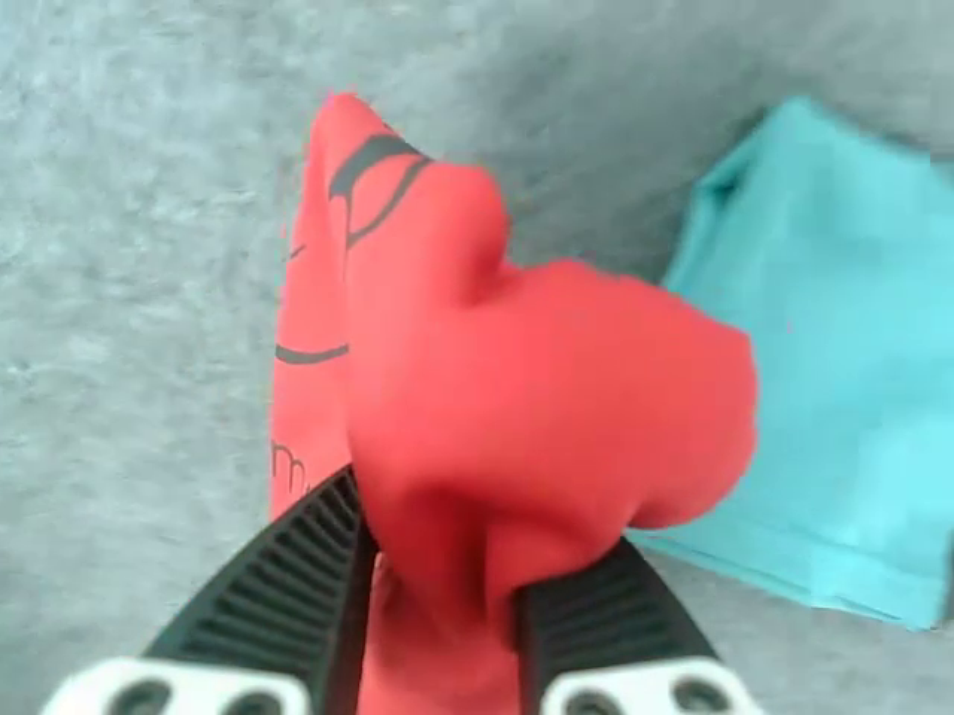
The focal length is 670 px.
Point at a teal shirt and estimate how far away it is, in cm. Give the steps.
Pixel: (835, 343)
Edges: (784, 596), (846, 124)
Apparent size = sqrt((846 - 784)**2 + (596 - 124)**2) = 476 px
True size ~ 16.6 cm
Depth = focal length * true size / apparent size = 670 * 16.6 / 476 = 23.4 cm
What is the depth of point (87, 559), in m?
0.276
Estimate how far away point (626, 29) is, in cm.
26.5
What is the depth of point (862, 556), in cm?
24.5
